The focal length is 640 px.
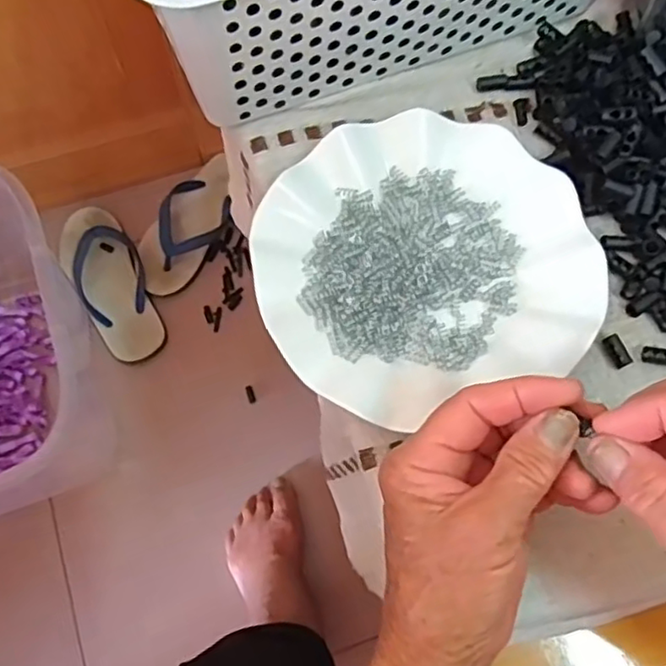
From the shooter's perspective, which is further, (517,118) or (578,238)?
(517,118)

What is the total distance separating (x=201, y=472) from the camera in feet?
2.761

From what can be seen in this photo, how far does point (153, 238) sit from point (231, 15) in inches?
24.06

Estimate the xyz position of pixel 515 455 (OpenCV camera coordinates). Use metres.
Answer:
(0.076, 0.051, 0.267)

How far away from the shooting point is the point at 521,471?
26.1cm

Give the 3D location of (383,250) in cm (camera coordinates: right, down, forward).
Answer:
(2.8, -4.7, 36.4)

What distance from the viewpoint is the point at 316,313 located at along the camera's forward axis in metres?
0.347

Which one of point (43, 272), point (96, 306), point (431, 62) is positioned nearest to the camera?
point (431, 62)

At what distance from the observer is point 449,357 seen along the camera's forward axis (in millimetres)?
349

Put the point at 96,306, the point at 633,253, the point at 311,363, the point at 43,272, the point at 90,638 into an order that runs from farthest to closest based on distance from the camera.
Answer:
1. the point at 96,306
2. the point at 90,638
3. the point at 43,272
4. the point at 633,253
5. the point at 311,363

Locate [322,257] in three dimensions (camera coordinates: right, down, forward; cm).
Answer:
(-0.6, -4.2, 35.9)

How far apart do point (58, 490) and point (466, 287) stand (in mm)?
630

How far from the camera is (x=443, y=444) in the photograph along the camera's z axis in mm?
275

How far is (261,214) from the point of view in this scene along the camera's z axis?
0.355 m

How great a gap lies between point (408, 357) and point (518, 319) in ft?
0.212

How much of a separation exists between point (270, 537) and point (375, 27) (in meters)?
0.583

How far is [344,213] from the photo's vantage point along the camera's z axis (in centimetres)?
37.1

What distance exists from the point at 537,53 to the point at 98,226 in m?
0.640

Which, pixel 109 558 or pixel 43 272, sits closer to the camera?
pixel 43 272

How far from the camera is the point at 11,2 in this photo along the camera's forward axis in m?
0.615

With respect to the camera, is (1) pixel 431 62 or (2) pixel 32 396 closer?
(1) pixel 431 62

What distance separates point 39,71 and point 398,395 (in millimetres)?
599

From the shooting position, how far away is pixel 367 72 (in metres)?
0.396
